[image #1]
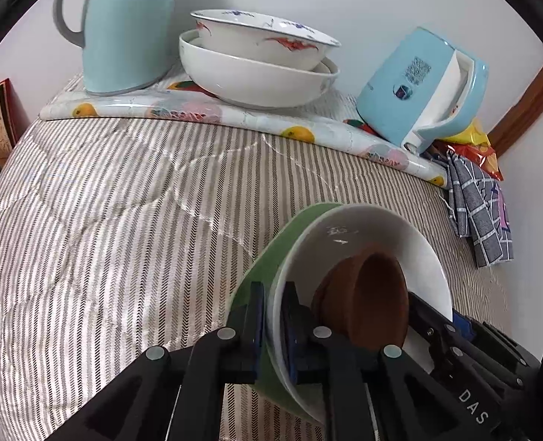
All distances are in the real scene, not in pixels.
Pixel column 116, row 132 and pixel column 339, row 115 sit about 29.6 centimeters from each other.
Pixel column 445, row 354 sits 7.6 centimeters from the camera.
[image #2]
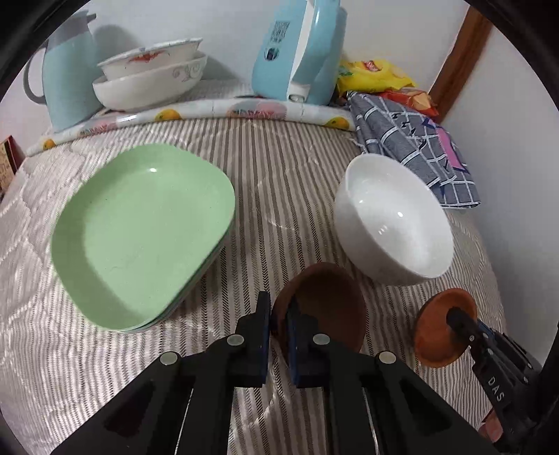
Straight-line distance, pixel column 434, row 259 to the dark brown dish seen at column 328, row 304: 10.7 centimeters.
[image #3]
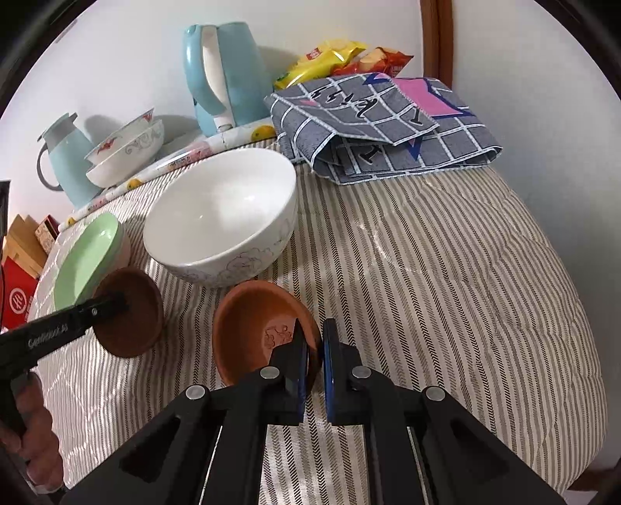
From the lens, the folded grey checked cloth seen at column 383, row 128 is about 23.1 centimeters away.
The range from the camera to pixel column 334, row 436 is 11.1 centimeters.
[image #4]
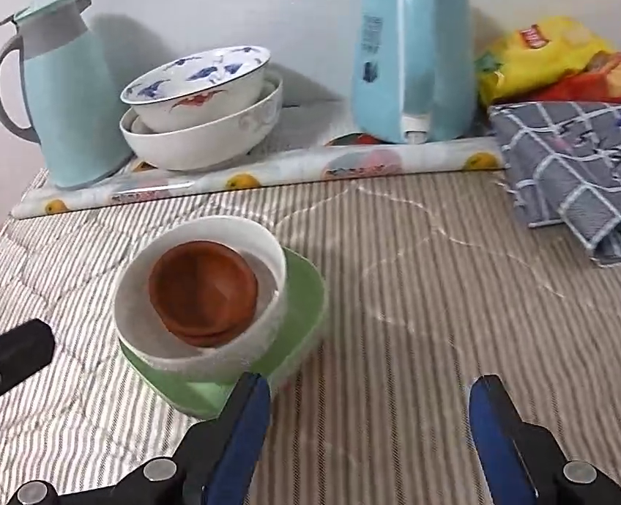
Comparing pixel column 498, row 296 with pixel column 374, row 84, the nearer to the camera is pixel column 498, row 296.
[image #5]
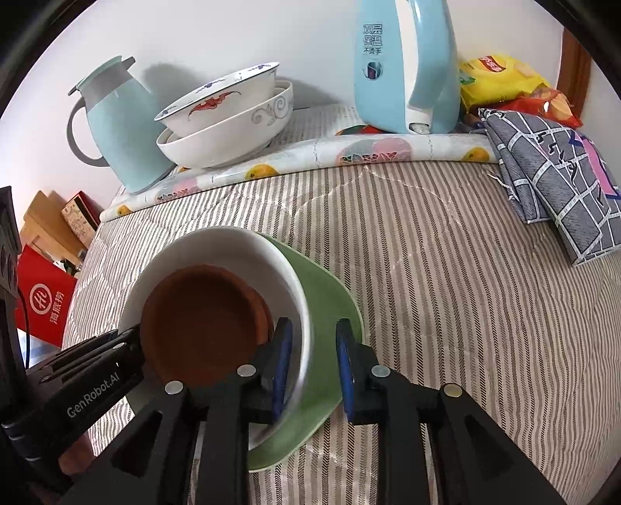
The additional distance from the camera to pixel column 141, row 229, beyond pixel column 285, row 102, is 4.0 centimeters.
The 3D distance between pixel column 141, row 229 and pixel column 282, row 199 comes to 21.1 centimeters.
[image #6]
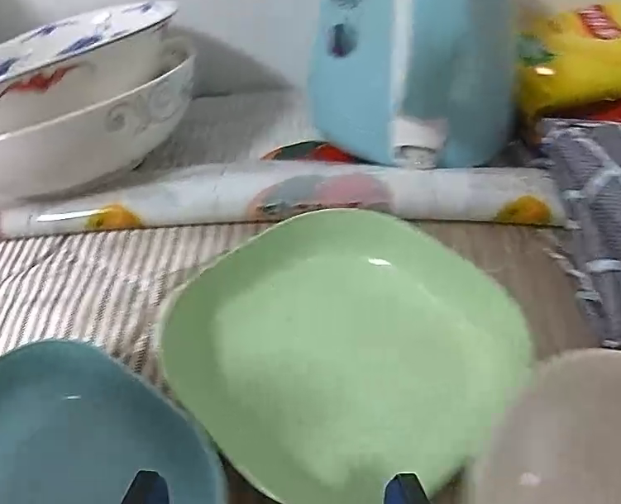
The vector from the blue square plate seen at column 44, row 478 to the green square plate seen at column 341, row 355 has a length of 14.5 centimeters.
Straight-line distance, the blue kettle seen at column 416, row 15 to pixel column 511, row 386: 16.8 centimeters.
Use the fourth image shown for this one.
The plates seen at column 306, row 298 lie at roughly 30.6 centimeters from the camera.
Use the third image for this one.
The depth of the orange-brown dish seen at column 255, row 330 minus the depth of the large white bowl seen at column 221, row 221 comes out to -6.8 centimeters.
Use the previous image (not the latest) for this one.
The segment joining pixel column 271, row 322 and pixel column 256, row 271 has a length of 3.3 centimeters.
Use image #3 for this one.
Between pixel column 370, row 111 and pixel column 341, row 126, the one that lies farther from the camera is pixel column 370, row 111.
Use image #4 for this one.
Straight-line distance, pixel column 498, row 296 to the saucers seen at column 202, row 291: 22.1 centimeters.
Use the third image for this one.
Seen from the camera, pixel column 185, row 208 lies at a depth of 18.0 centimeters.
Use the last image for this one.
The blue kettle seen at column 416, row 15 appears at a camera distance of 21.3 centimeters.
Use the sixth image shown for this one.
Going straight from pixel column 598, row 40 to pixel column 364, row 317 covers 29.2 centimeters.
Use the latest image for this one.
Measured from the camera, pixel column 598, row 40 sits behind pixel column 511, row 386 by 12.9 centimeters.
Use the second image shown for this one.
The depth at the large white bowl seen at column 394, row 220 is 19.0 centimeters.
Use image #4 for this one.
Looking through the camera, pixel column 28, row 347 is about 13.5 centimeters away.
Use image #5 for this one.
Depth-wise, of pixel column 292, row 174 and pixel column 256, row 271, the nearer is pixel column 256, row 271.
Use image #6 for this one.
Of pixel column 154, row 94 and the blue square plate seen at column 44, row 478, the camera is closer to the blue square plate seen at column 44, row 478.
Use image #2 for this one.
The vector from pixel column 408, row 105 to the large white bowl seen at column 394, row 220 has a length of 28.0 centimeters.
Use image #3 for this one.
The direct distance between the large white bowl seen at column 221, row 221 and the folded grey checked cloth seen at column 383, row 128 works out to 20.0 centimeters.
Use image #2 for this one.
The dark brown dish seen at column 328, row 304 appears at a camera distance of 13.2 centimeters.
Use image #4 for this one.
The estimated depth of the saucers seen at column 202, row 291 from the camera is 29.8 centimeters.
